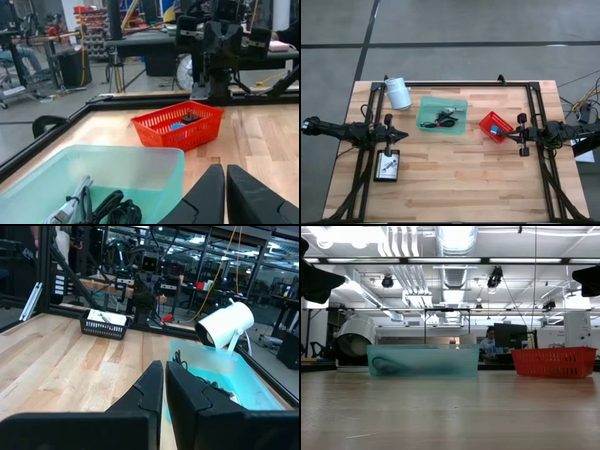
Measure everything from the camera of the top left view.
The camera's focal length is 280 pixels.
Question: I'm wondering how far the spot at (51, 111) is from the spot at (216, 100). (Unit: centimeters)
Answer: Straight line: 256.3cm.

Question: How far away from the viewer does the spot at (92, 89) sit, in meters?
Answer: Approximately 3.622m.

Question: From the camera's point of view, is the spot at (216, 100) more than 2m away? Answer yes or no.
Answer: no

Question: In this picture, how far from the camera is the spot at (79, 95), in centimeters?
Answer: Around 339.7cm.

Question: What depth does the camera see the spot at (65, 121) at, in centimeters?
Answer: 66.9cm or so.

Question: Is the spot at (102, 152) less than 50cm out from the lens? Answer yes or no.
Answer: yes

